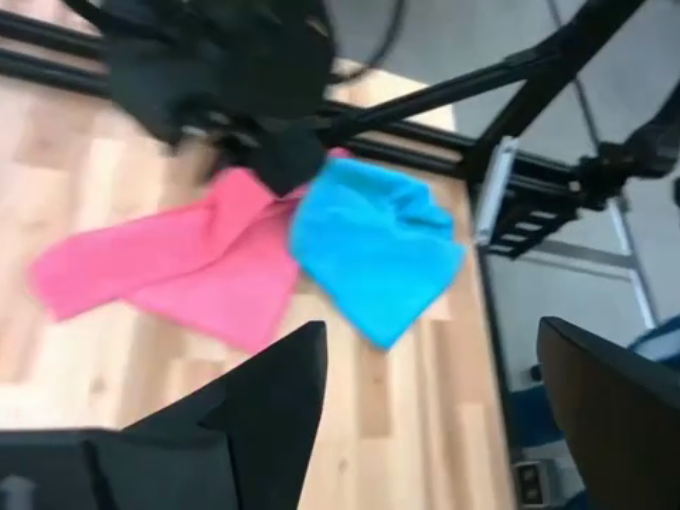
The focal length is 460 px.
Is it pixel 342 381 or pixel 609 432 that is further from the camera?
pixel 342 381

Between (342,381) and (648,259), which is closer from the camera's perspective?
(342,381)

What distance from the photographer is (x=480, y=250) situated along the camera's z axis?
2.099ft

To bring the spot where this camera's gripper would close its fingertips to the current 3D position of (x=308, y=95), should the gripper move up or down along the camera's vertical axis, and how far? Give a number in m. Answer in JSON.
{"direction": "up", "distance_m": 0.107}

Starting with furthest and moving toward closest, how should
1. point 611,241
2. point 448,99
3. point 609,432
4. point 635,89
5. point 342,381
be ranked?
point 635,89, point 611,241, point 448,99, point 342,381, point 609,432

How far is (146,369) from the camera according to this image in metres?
0.44

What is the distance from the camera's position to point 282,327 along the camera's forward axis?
0.50 meters

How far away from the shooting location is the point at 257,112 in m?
0.26

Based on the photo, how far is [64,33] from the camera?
55.5cm

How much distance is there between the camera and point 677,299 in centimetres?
207.5

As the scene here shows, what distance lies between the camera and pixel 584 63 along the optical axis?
48.0 centimetres

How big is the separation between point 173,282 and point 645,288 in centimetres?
228.3

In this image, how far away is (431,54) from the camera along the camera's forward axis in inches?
89.09

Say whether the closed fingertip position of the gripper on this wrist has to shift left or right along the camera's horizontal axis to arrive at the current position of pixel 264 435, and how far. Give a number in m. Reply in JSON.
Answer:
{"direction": "left", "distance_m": 0.033}

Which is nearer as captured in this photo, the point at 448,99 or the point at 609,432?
the point at 609,432

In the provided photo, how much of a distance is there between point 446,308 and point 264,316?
0.23 meters

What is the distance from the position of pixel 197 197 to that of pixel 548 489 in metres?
0.49

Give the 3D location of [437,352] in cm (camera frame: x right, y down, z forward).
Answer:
(11.7, 11.6, 54.1)

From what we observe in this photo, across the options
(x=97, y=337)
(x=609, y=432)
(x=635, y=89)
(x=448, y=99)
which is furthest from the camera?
(x=635, y=89)

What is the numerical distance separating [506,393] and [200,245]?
39.6 centimetres

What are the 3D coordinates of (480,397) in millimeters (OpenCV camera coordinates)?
(168, 170, 530)

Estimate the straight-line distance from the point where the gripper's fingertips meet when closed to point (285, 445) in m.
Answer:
0.04

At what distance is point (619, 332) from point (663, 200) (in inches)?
41.53

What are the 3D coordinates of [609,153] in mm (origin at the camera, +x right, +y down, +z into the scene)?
(427, -161, 685)

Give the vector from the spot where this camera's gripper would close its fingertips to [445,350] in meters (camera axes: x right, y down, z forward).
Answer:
(0.107, 0.096, 0.437)

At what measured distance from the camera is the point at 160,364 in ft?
1.46

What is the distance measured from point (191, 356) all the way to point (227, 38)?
12.51 inches
